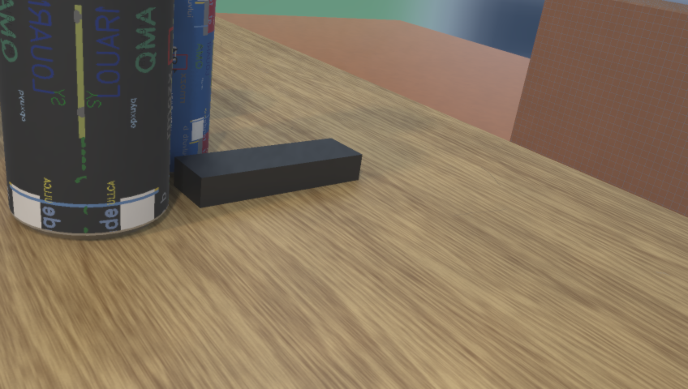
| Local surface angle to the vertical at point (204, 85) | 0° |
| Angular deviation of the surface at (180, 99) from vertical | 0° |
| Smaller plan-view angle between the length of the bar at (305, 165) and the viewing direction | 48° |
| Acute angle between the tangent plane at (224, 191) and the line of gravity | 0° |
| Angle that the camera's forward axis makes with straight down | 67° |
